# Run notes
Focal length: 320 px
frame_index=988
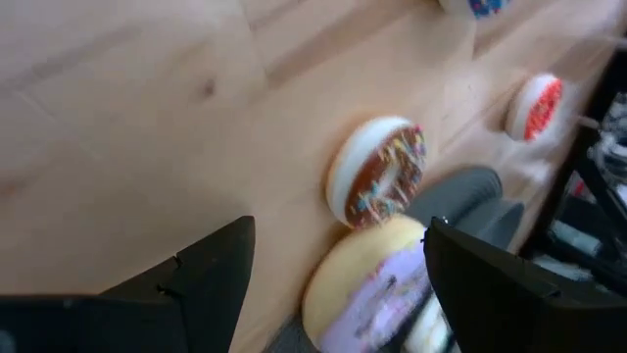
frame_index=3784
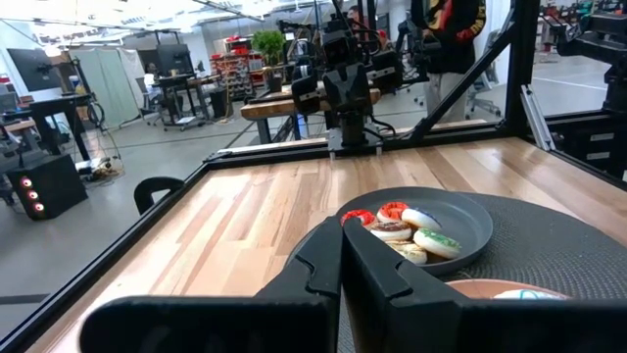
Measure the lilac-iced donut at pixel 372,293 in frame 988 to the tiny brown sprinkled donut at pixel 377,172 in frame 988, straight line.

5.2 cm

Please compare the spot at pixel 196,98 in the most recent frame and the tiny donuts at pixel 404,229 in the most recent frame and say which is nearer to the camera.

The tiny donuts at pixel 404,229 in the most recent frame

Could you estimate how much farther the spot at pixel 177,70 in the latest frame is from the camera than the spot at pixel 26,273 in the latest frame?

249.0 cm

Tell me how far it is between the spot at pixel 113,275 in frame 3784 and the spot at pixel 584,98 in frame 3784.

379.9 cm

